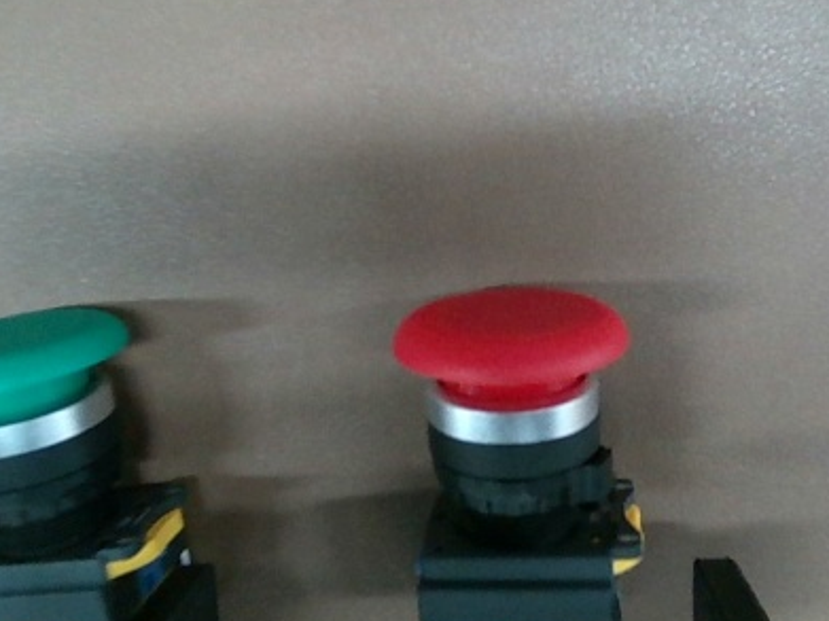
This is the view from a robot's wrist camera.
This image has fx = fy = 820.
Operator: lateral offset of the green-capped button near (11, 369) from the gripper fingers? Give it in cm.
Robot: left 7.5
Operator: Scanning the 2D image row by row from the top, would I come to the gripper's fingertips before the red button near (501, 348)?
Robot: no
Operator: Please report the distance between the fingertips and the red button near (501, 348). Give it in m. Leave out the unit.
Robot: 0.057
